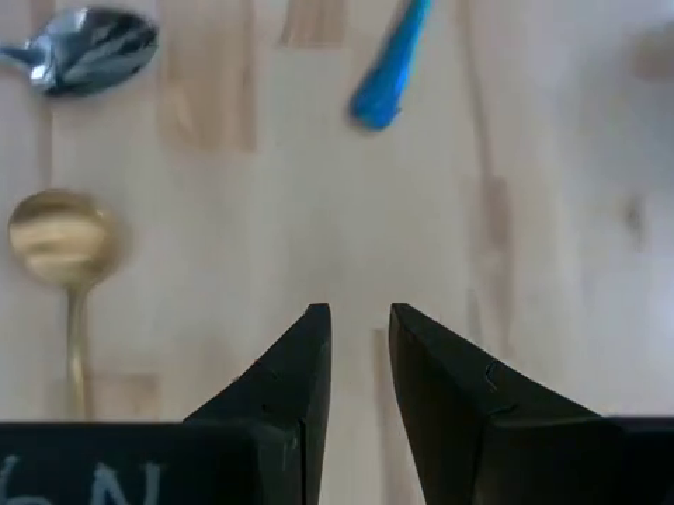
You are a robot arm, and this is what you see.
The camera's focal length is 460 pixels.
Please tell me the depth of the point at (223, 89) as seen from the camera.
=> ~20.0 cm
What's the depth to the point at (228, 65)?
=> ~20.2 cm
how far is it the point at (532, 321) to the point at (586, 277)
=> ~3.4 cm
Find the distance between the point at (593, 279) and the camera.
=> ~21.0 cm
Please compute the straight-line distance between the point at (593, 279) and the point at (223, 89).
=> ~18.7 cm
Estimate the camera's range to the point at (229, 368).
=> ~18.6 cm
